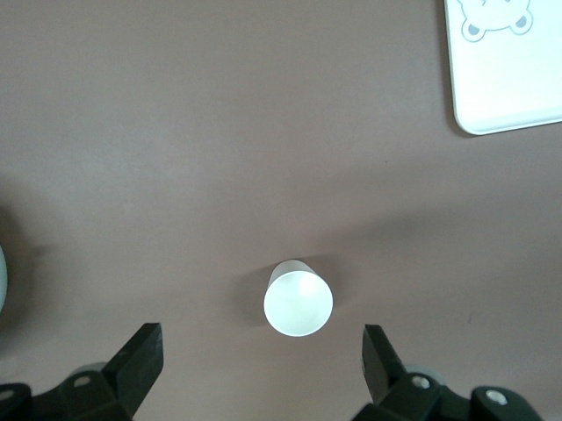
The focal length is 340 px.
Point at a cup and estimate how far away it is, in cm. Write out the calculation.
Location: (298, 303)
Edges: (282, 332), (313, 270)
Apparent size = sqrt((313 - 282)**2 + (332 - 270)**2) = 69 px
Physical size ~ 7.8 cm
Distance = focal length * physical size / apparent size = 340 * 7.8 / 69 = 38.4 cm
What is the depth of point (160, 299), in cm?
45.1
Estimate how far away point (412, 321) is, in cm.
47.7
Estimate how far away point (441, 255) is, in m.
0.47
